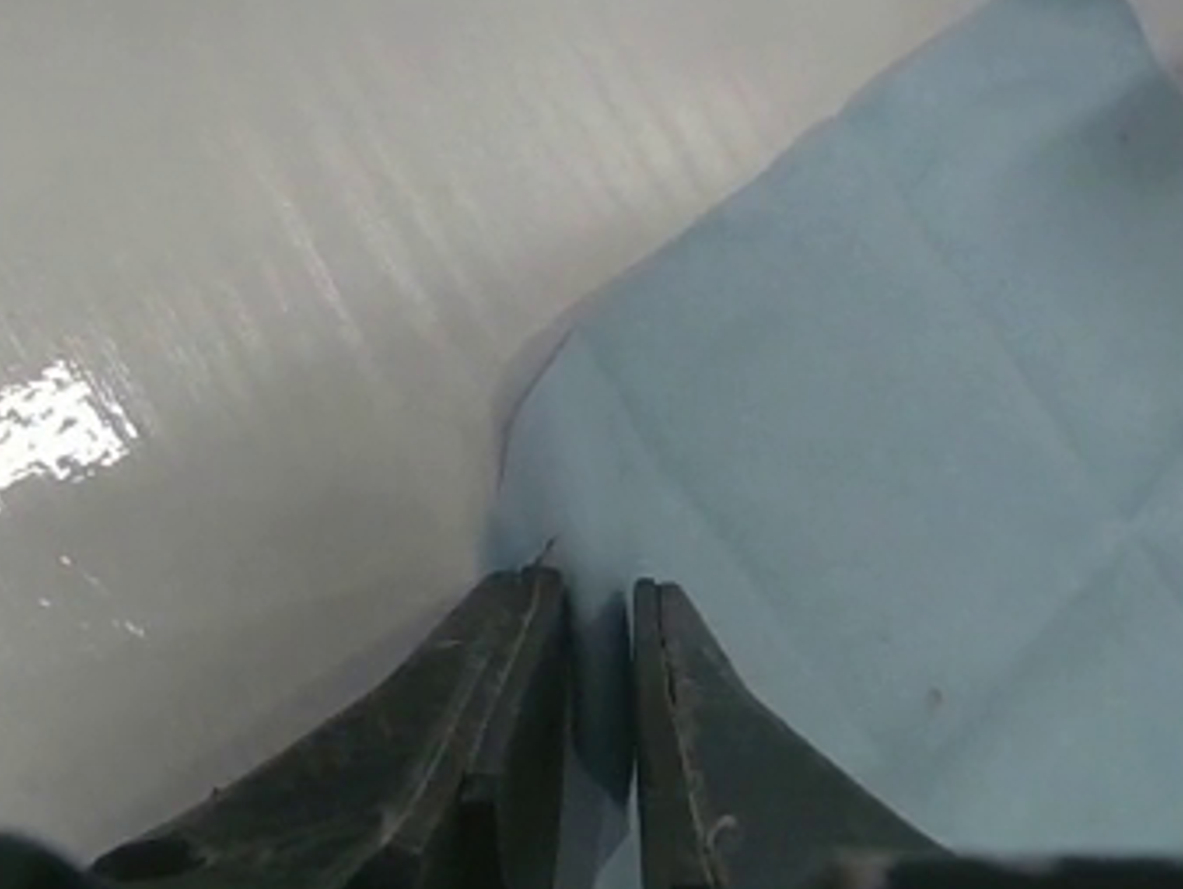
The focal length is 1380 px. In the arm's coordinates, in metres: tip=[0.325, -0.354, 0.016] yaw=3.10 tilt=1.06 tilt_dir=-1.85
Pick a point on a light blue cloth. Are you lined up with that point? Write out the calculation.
Light blue cloth: at (981, 418)
Going straight down, the gripper lands at: (570, 600)
Gap right in the image ≈ 0.057 m
Gap up in the image ≈ 0.024 m
Image right, in the arm's axes = (cos(yaw), sin(yaw)) = (cos(3.10), sin(3.10)) = (-0.999, 0.042)
Image up, in the arm's axes = (-sin(yaw), cos(yaw)) = (-0.042, -0.999)
Move = gap right * image right + gap up * image up = 0.057 * (-0.999, 0.042) + 0.024 * (-0.042, -0.999) = (-0.058, -0.022) m
New position = tip + move = (0.325, -0.354) + (-0.058, -0.022) = (0.267, -0.376) m
Length of the move = sqrt((-0.058)^2 + (-0.022)^2) = 0.062 m
Lined up (within 0.02 m)? 0.062 >= 0.02, so no
